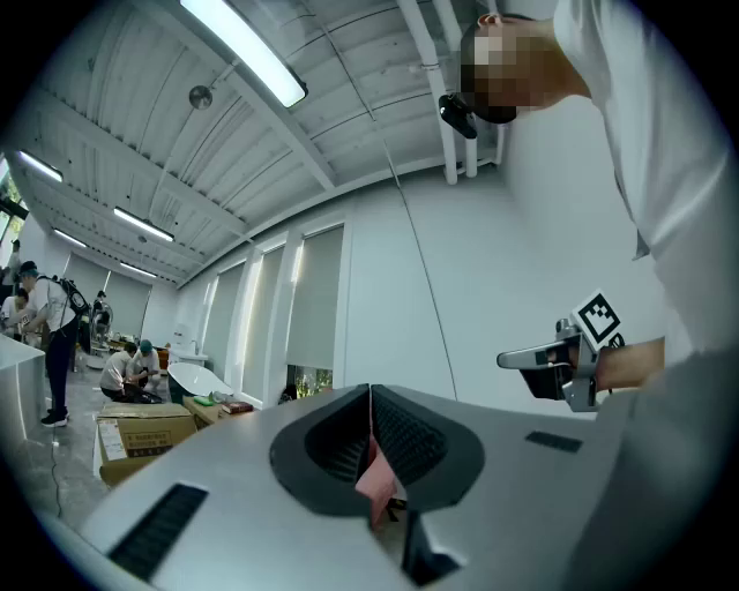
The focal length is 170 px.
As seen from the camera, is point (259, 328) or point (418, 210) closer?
point (418, 210)

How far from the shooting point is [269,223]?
2152 millimetres

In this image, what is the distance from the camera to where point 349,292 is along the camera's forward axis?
1466 millimetres

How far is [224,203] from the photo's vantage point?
1.917 metres

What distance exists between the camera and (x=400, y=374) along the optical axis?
110.3 centimetres

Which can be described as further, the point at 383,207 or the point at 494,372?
the point at 383,207

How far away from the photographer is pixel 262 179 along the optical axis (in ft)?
5.456

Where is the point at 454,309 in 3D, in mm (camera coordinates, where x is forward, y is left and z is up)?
(1074, -563, -85)

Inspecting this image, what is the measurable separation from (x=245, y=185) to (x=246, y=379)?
258.0 cm

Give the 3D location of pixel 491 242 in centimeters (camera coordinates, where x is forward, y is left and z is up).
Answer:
(107.7, -88.6, 39.2)

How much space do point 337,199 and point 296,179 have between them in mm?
549

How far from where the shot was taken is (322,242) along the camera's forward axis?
2056 millimetres

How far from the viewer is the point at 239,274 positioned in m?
2.758

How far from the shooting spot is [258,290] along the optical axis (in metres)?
2.383

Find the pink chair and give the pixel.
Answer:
(378, 478)

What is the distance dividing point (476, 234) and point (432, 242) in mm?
340

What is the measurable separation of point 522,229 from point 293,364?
7.908 ft

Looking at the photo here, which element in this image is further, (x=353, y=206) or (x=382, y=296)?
(x=353, y=206)
